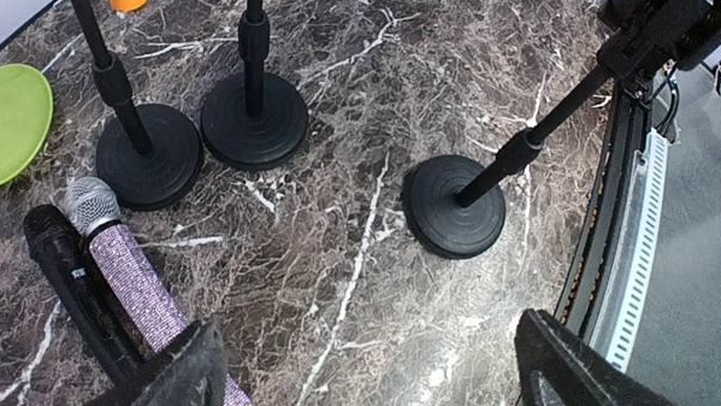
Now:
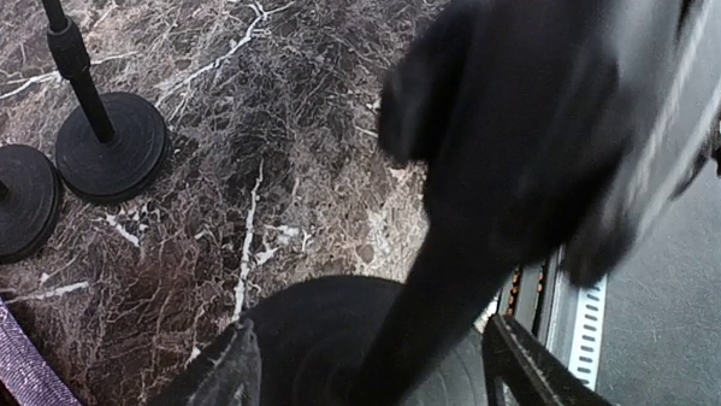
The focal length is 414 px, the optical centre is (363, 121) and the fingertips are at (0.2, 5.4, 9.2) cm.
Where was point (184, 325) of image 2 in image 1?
[307, 284]
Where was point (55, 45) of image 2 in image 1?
[250, 33]
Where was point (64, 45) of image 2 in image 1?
[258, 34]
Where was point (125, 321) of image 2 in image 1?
[254, 275]
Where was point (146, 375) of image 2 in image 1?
[266, 323]
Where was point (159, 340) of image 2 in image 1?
[283, 294]
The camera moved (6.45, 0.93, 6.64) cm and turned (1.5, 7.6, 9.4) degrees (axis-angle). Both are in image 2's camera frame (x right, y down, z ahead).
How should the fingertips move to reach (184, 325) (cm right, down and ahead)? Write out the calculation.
Same point in image 1: (307, 284)
Lens distortion: too large to triangulate
Estimated depth ~ 26.2 cm
Right of the camera ~ -13.3 cm
Down from the camera ~ 15.2 cm
Offset = (right, down, depth) - fingertips = (-13.3, 15.2, 26.2) - (0.2, 5.4, 9.2) = (-13.5, 9.8, 17.0) cm
Is that point where the fingertips would close? no
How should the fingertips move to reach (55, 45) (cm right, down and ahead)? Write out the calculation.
Same point in image 1: (250, 33)
Lens distortion: too large to triangulate
Estimated depth ~ 20.6 cm
Right of the camera ~ -19.2 cm
Down from the camera ~ -4.7 cm
Offset = (right, down, depth) - fingertips = (-19.2, -4.7, 20.6) - (0.2, 5.4, 9.2) = (-19.4, -10.1, 11.4) cm
Is that point where the fingertips would close? no
